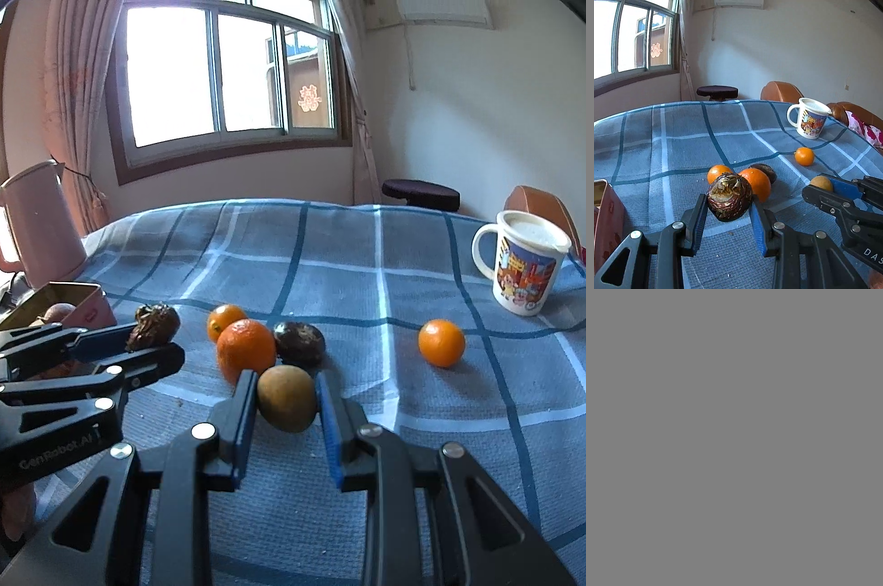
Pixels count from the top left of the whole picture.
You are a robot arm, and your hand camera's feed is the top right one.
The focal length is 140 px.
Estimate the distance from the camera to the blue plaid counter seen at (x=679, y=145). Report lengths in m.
~0.273 m.

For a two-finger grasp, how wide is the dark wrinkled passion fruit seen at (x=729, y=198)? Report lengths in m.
~0.037 m.

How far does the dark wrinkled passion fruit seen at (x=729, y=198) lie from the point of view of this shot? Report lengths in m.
~0.102 m.

